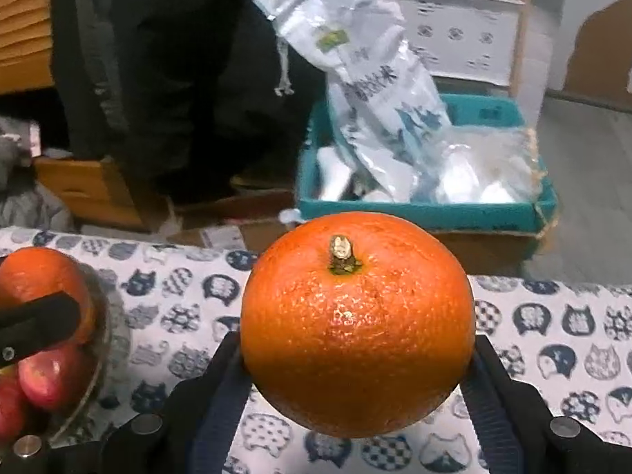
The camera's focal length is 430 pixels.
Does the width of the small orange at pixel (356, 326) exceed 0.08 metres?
No.
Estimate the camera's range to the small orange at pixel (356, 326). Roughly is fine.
About 9 centimetres.
